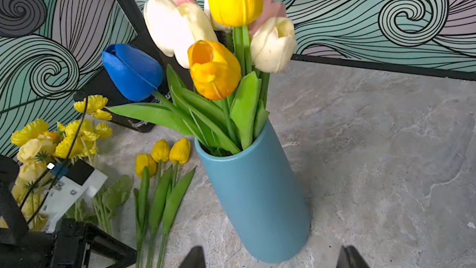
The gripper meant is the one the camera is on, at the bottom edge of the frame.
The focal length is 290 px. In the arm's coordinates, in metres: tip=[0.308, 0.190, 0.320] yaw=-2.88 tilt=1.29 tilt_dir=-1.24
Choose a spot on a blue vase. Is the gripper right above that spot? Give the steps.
Blue vase: at (256, 187)
Where the gripper would land: below the picture
Error right in the picture ≈ -0.046 m
Error up in the picture ≈ 0.117 m
Picture right, in the arm's axes = (cos(yaw), sin(yaw)) = (cos(-2.88), sin(-2.88)) = (-0.966, -0.259)
Picture up, in the arm's axes = (-sin(yaw), cos(yaw)) = (0.259, -0.966)
Move = error right * picture right + error up * picture up = -0.046 * (-0.966, -0.259) + 0.117 * (0.259, -0.966) = (0.075, -0.101) m
Goal = tip + move = (0.308, 0.190) + (0.075, -0.101) = (0.383, 0.089) m
Distance to move = sqrt(0.075^2 + (-0.101)^2) = 0.126 m
Lined up (within 0.02 m)? 0.126 >= 0.02, so no
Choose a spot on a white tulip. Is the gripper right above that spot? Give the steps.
White tulip: at (274, 39)
Where the gripper would land: below the picture
Error right in the picture ≈ 0.000 m
Error up in the picture ≈ 0.132 m
Picture right, in the arm's axes = (cos(yaw), sin(yaw)) = (cos(-2.88), sin(-2.88)) = (-0.966, -0.259)
Picture up, in the arm's axes = (-sin(yaw), cos(yaw)) = (0.259, -0.966)
Move = error right * picture right + error up * picture up = 0.000 * (-0.966, -0.259) + 0.132 * (0.259, -0.966) = (0.034, -0.128) m
Goal = tip + move = (0.308, 0.190) + (0.034, -0.128) = (0.342, 0.062) m
Distance to move = sqrt(0.034^2 + (-0.128)^2) = 0.132 m
Lined up (within 0.02 m)? 0.132 >= 0.02, so no
